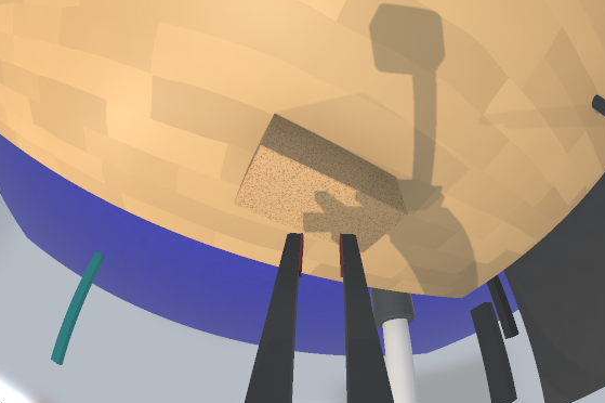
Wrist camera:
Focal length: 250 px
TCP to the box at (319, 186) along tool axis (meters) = 0.046
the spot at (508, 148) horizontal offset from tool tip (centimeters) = right 18.7
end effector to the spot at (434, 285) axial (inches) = 3.8
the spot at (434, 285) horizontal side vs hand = right
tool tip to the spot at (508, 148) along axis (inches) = 3.8
